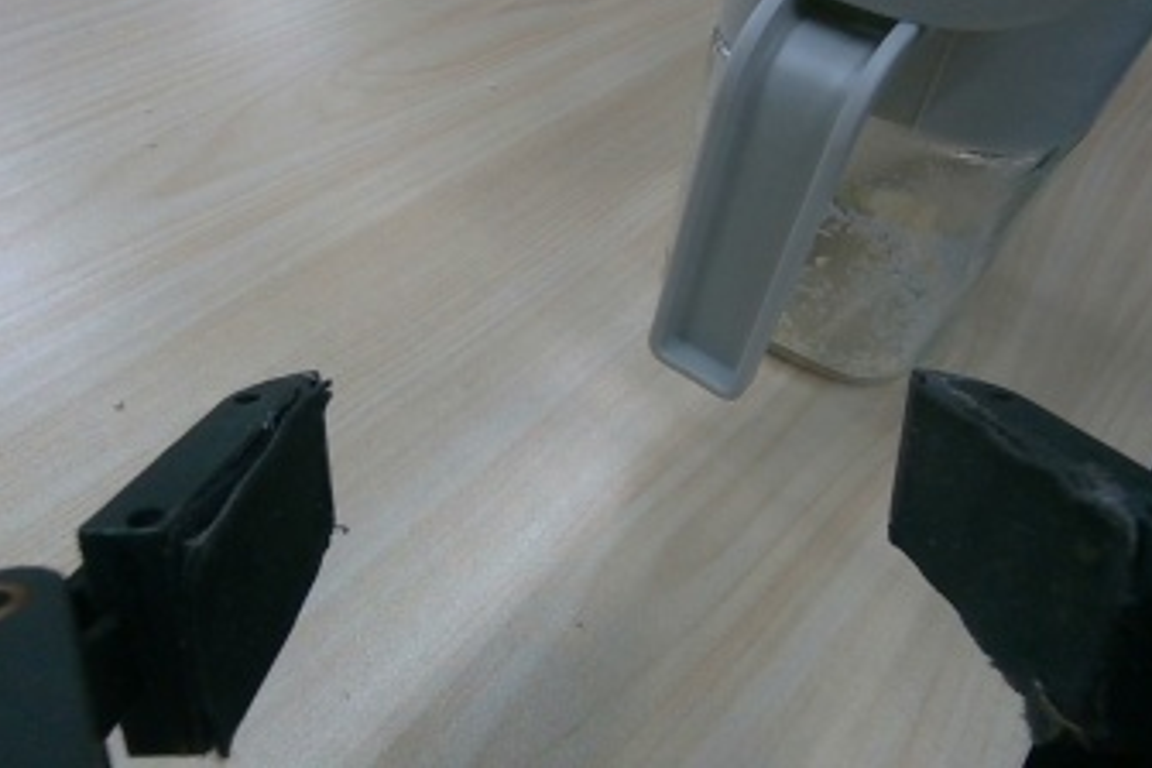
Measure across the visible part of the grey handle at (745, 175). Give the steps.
Actual size ≈ 2.2 cm
Edges: (700, 154), (824, 214)
Size in pixels = √((824 − 700)² + (214 − 154)²) = 138 px
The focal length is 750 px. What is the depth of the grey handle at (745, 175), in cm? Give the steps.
Depth = focal length × actual size / size in pixels = 750 × 2.2 / 138 = 12.0 cm
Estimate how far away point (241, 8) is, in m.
0.29
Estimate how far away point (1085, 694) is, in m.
0.07
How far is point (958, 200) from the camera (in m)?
0.14
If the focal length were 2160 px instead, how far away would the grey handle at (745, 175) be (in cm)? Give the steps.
Depth = focal length × actual size / size in pixels = 2160 × 2.2 / 138 = 34.4 cm
